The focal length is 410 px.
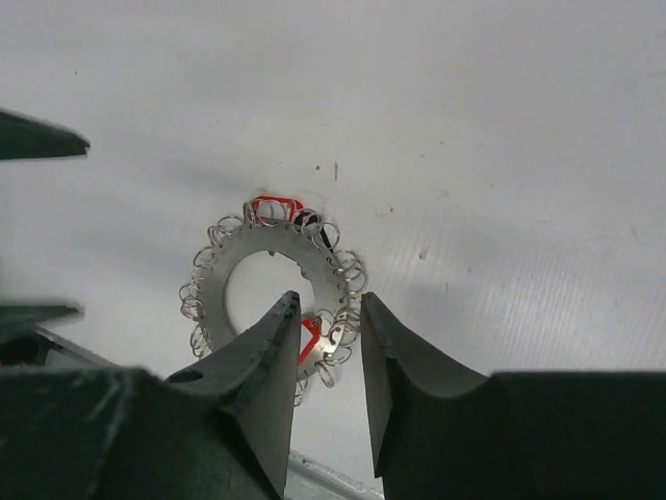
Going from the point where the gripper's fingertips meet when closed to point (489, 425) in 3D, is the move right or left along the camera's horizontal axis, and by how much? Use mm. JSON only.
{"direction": "right", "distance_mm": 16}

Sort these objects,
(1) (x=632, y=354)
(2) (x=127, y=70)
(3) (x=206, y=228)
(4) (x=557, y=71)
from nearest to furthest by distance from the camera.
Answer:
(1) (x=632, y=354) → (4) (x=557, y=71) → (3) (x=206, y=228) → (2) (x=127, y=70)

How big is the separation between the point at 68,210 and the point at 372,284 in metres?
0.336

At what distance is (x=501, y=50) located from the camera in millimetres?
298

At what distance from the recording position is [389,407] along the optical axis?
0.076 m

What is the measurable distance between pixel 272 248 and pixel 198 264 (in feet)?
0.257

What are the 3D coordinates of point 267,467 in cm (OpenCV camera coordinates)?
(-1.3, 4.1, 7.7)

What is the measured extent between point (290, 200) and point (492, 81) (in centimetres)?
18.1

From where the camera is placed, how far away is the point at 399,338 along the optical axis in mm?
99

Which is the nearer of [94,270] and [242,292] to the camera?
[242,292]

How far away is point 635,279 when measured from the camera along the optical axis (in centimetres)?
26.5

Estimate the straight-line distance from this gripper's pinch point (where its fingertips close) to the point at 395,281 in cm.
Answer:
17.3

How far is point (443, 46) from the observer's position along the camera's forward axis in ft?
1.020

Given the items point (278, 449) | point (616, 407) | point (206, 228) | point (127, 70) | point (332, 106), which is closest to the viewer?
point (616, 407)

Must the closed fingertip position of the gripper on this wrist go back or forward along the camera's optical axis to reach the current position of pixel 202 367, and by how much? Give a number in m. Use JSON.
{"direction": "back", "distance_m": 0.069}

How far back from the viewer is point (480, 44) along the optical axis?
30.3 cm

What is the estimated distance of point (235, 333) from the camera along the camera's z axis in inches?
14.02

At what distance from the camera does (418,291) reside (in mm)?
309

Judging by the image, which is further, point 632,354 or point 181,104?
point 181,104

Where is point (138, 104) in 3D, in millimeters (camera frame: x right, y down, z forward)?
(-196, -148, 402)

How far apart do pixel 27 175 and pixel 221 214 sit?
0.847ft

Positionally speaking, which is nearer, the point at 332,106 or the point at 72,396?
the point at 72,396

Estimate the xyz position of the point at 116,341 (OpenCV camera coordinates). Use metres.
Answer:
(-0.216, 0.087, 0.398)

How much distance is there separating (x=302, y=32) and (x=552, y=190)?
242mm

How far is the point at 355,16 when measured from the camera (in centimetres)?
33.5

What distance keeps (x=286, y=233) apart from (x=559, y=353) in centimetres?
22.1

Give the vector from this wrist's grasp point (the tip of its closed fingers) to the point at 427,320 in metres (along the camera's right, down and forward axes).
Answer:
(0.071, 0.033, 0.157)
